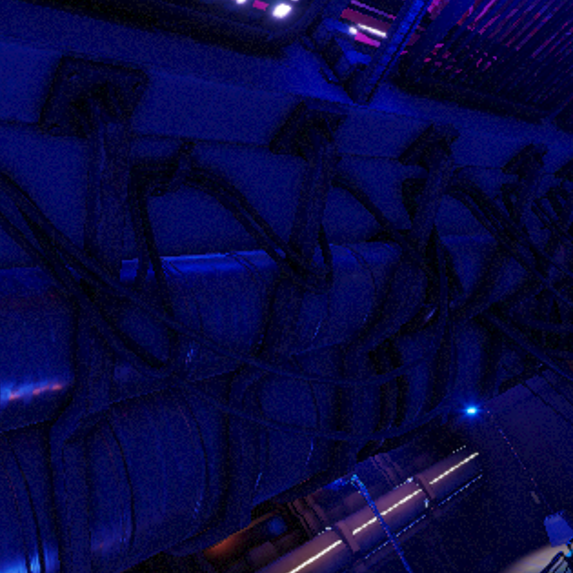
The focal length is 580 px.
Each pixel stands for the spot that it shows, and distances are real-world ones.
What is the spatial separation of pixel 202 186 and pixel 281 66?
773 mm

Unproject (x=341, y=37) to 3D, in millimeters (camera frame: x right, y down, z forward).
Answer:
(297, -1485, 4088)

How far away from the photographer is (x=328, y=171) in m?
3.78

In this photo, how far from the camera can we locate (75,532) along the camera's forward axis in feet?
10.5

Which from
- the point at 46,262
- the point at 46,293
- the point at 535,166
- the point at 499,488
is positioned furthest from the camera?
the point at 499,488

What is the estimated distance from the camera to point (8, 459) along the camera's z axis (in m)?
3.24

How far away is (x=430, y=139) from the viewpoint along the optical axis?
4827 mm

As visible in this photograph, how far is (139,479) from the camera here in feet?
12.5

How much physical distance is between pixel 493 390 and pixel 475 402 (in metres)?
0.32

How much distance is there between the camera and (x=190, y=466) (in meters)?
4.16

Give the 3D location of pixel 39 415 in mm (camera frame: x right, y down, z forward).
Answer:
(-1336, 693, 2925)

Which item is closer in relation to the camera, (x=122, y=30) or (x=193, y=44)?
(x=122, y=30)

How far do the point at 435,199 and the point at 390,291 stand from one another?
0.80 meters

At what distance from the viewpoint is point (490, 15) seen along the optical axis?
15.2ft

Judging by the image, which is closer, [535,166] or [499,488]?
[535,166]

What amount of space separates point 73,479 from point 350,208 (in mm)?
3396

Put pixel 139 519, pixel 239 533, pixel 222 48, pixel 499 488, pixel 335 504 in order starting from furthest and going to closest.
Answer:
pixel 499 488, pixel 335 504, pixel 239 533, pixel 139 519, pixel 222 48

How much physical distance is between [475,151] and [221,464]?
11.6 ft

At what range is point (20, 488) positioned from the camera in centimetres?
319

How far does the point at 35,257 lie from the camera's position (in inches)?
103

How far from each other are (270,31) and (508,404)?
77.2 ft

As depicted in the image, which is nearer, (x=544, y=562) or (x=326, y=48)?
(x=326, y=48)

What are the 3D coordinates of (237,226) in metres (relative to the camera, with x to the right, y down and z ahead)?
(-0.40, -0.41, 4.59)
